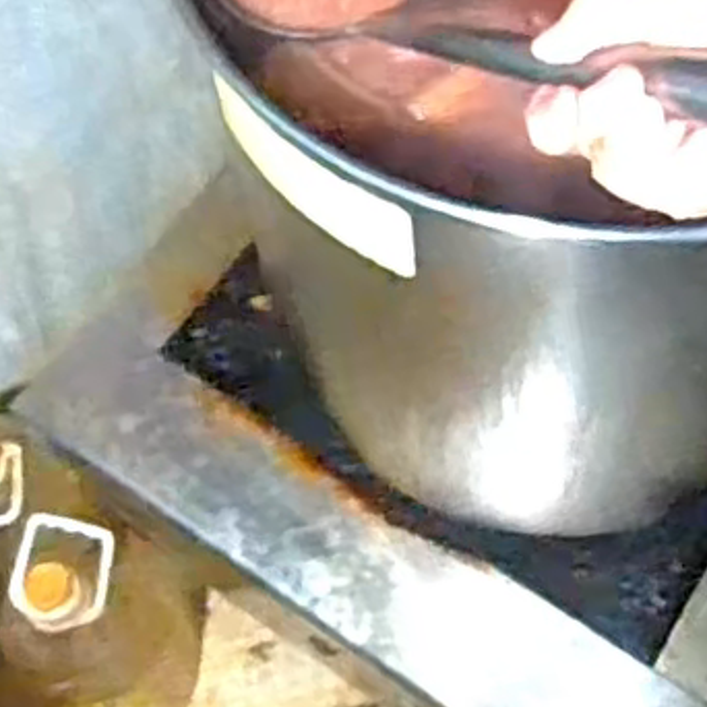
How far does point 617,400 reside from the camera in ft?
3.440

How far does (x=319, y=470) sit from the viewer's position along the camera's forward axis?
3.596 feet

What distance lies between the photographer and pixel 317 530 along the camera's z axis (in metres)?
1.072

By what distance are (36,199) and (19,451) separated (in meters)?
0.261

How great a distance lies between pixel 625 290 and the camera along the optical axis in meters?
1.050

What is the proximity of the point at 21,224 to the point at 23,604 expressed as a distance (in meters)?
0.385

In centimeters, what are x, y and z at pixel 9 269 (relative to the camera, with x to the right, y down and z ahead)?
(-36.1, -9.0, 134.2)

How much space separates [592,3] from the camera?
1.374 ft

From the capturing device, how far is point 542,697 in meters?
1.041

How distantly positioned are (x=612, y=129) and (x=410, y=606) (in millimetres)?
703

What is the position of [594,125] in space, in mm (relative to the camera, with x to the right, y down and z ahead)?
(80, -76, 409)

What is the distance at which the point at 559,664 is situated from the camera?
1043mm

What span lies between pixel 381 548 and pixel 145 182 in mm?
542

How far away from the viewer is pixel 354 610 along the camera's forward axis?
103.4cm

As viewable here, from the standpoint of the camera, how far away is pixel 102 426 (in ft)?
3.697

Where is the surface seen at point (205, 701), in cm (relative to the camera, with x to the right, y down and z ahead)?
(-16.2, 38.2, 146.7)

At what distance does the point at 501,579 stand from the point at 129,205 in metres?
0.611

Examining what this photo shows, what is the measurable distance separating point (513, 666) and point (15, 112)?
685 mm
